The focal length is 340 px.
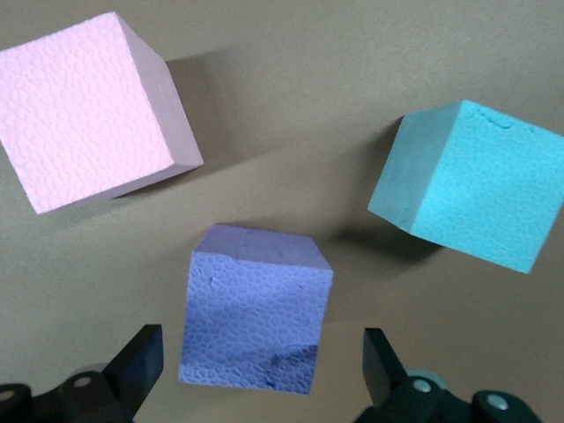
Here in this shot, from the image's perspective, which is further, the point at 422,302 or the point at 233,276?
the point at 422,302

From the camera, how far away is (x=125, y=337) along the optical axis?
0.209 m

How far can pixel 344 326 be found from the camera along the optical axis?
21.3 centimetres

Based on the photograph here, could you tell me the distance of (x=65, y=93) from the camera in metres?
0.126

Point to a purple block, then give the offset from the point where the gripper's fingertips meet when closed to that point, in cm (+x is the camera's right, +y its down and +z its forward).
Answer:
[256, 304], offset (-0.2, -2.5, -2.2)

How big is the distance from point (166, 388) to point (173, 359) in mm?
20

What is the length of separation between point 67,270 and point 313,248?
146mm

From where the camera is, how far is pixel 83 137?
0.423 ft

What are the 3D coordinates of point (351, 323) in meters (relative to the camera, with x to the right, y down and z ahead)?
(0.042, 0.068, 0.213)

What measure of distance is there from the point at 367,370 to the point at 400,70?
0.512 ft

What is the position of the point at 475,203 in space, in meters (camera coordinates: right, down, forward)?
(0.080, -0.005, 0.142)

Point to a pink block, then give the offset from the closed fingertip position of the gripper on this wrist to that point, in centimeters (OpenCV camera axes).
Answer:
(89,110), offset (-6.3, -10.2, -3.7)

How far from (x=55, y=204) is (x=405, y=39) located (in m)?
0.190

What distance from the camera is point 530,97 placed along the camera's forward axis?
0.194 meters

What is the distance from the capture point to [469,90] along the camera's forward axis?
0.631 ft

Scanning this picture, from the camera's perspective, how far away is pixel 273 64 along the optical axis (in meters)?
0.186

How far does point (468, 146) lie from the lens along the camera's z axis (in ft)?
0.453

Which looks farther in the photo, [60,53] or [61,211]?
[61,211]

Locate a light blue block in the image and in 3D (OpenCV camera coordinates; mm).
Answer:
[471, 181], at (77, -14, 140)

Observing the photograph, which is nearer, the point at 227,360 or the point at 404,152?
the point at 227,360
